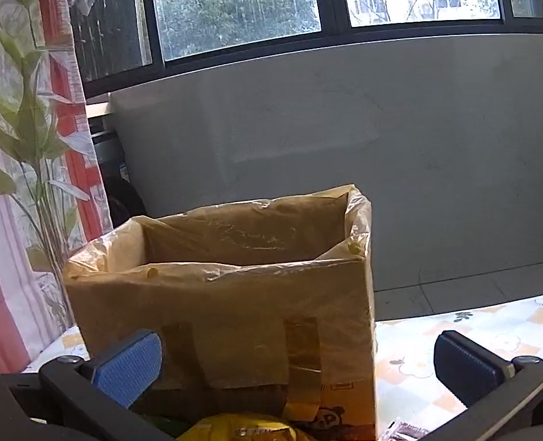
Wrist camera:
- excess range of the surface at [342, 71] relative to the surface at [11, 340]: 0.811m
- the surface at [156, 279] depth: 0.352m
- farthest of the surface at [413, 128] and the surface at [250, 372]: the surface at [413, 128]
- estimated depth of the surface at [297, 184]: 1.594m
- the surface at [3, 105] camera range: 0.664m
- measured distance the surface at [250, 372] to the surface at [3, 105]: 0.668m
